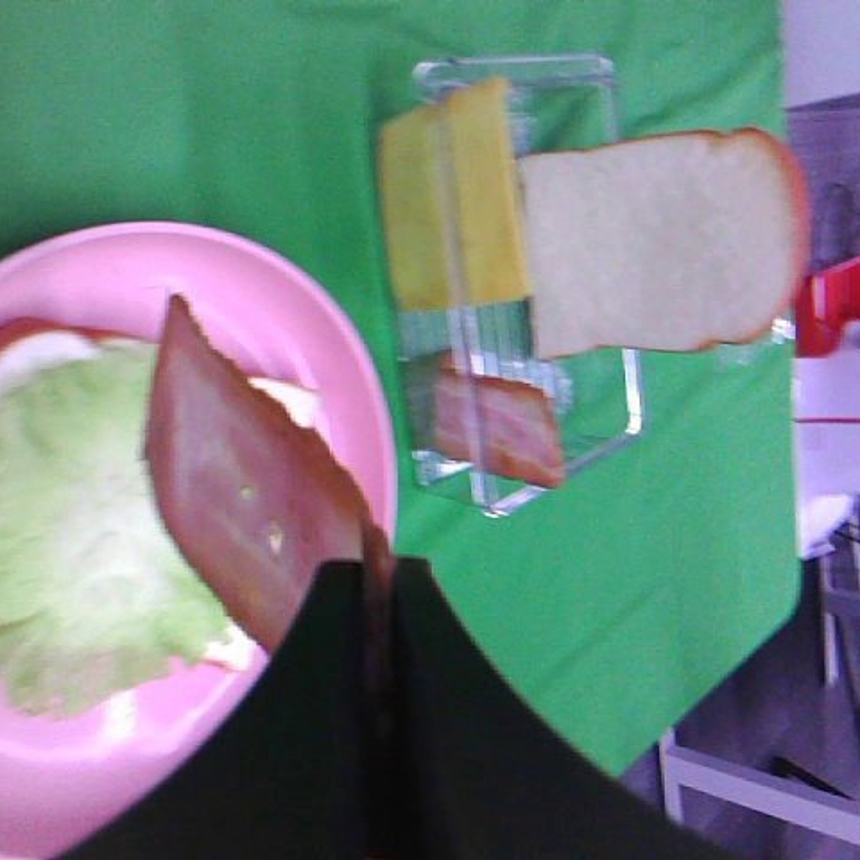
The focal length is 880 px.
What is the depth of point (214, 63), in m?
0.333
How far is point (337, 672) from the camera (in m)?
0.087
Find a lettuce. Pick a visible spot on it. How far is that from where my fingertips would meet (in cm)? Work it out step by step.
Where the fingertips would meet: pixel (365, 623), depth: about 12.1 cm
Lettuce: pixel (45, 538), depth: about 26.8 cm
Ahead = object depth - fingertip depth = 26.8 - 12.1 = 14.7 cm
Right of the fingertips: about -9.6 cm
Down from the fingertips: about 1.3 cm
Distance = sqrt(ahead^2 + right^2 + down^2) = sqrt(14.7^2 + (-9.6)^2 + 1.3^2) = 17.6 cm
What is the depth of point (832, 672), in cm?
275.7
